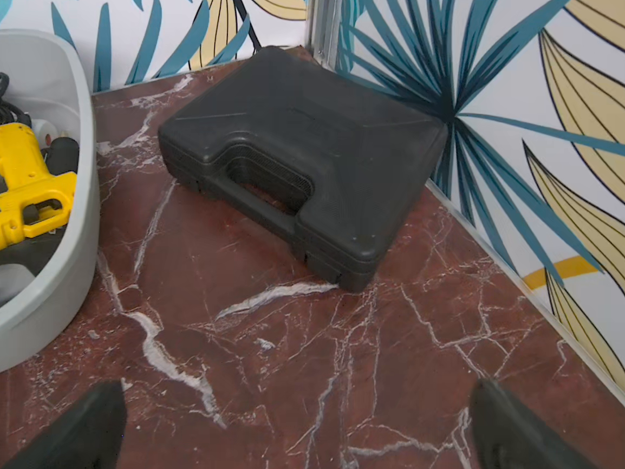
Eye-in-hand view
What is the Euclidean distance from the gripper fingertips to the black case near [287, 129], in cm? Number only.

27.1

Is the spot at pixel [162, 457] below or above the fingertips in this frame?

below

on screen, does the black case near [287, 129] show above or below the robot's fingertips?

above

